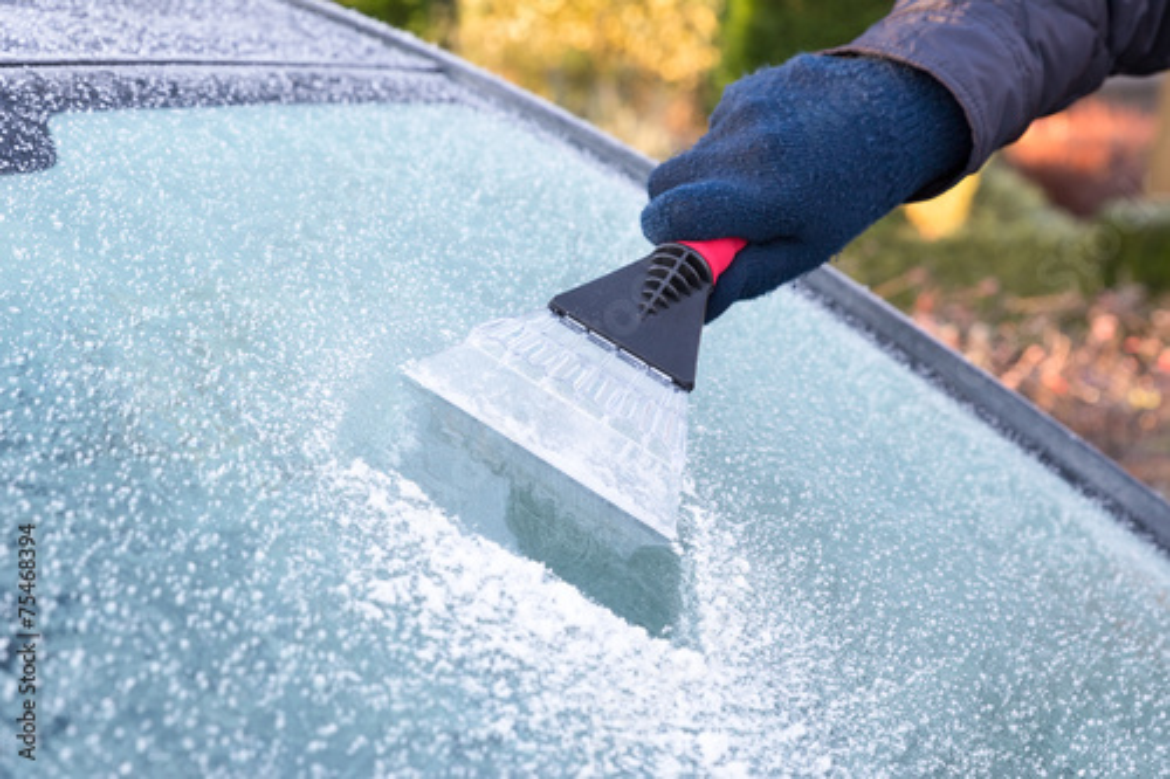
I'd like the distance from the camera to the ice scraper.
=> Around 54.0 centimetres.
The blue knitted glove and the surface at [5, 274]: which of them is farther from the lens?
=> The blue knitted glove.
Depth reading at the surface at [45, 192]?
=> Around 52.0 centimetres.
